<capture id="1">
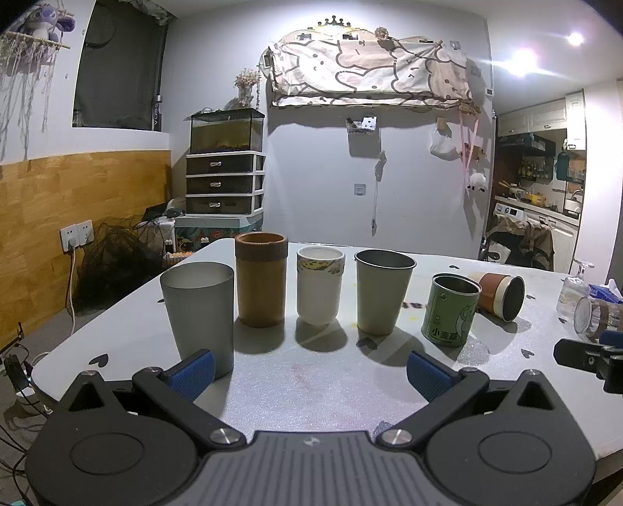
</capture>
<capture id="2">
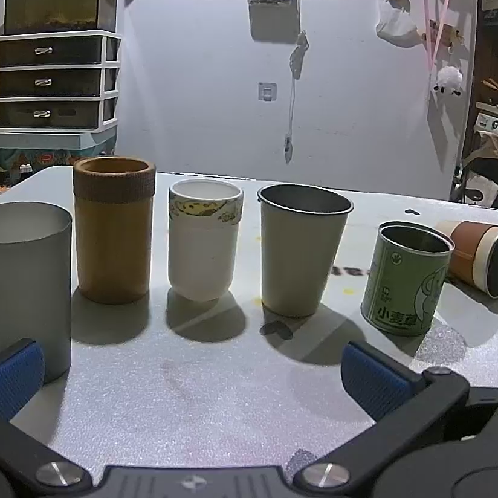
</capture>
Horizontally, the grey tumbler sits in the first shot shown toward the left.
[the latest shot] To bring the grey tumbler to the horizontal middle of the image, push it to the right.
